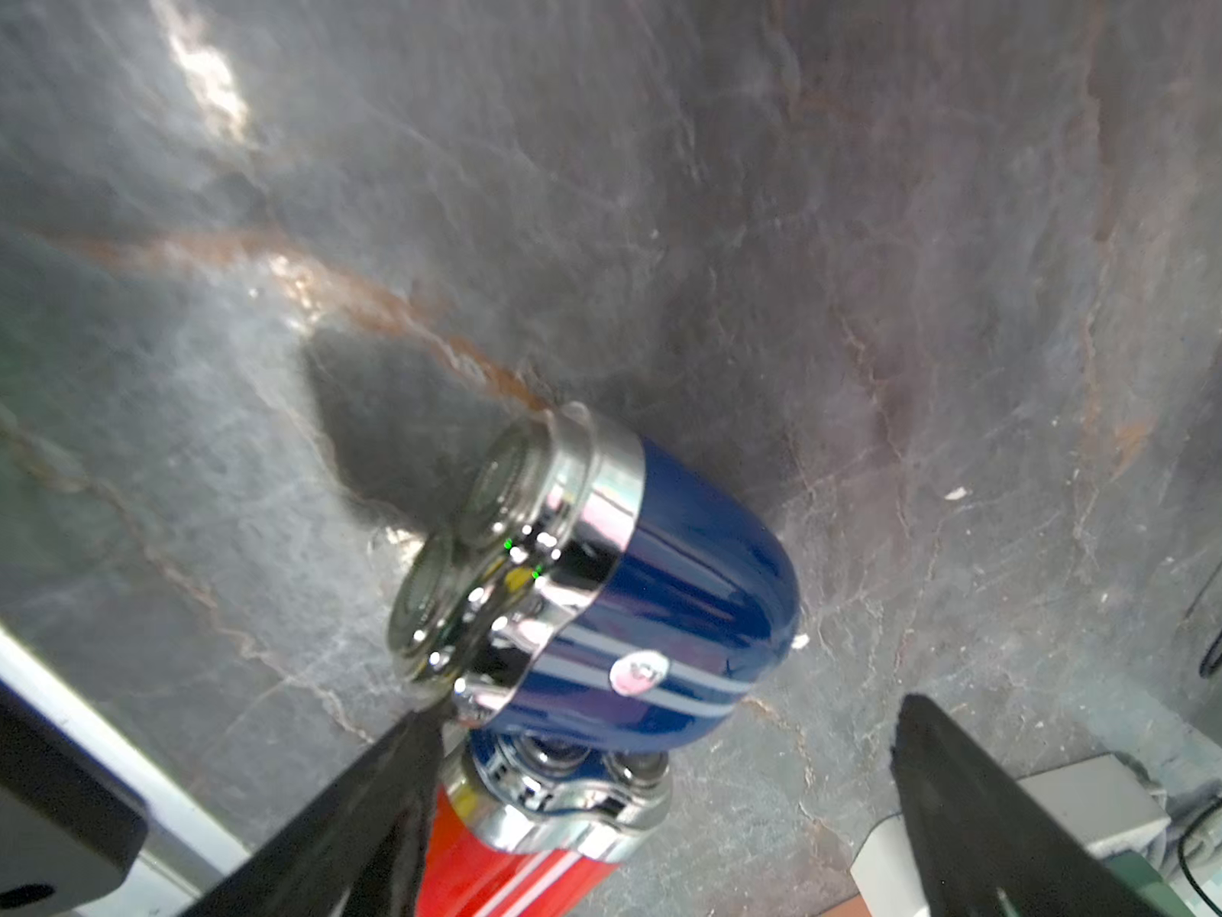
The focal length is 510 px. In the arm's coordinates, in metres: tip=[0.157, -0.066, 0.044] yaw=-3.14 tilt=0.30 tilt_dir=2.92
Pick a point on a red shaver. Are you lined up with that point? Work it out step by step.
Red shaver: pixel (511, 866)
Where the gripper would land: (663, 734)
Offset right in the image ~ -0.031 m
Offset up in the image ~ -0.025 m
Image right, in the arm's axes = (cos(yaw), sin(yaw)) = (cos(-3.14), sin(-3.14)) = (-1.000, -0.002)
Image up, in the arm's axes = (-sin(yaw), cos(yaw)) = (0.002, -1.000)
Move = offset right * image right + offset up * image up = -0.031 * (-1.000, -0.002) + (-0.025) * (0.002, -1.000) = (0.031, 0.025) m
Target = tip + move = (0.157, -0.066) + (0.031, 0.025) = (0.188, -0.041) m
Distance to move = sqrt(0.031**2 + 0.025**2) = 0.040 m
Lined up (within 0.02 m)? 0.040 >= 0.02, so no
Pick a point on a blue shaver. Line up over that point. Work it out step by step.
Blue shaver: pixel (638, 588)
Where the gripper would land: (663, 734)
Offset right in the image ~ -0.004 m
Offset up in the image ~ 0.039 m
Image right, in the arm's axes = (cos(yaw), sin(yaw)) = (cos(-3.14), sin(-3.14)) = (-1.000, -0.002)
Image up, in the arm's axes = (-sin(yaw), cos(yaw)) = (0.002, -1.000)
Move = offset right * image right + offset up * image up = -0.004 * (-1.000, -0.002) + 0.039 * (0.002, -1.000) = (0.004, -0.039) m
Target = tip + move = (0.157, -0.066) + (0.004, -0.039) = (0.161, -0.105) m
Distance to move = sqrt(0.004**2 + (-0.039)**2) = 0.039 m
Lined up already (within 0.02 m)? 0.039 >= 0.02, so no
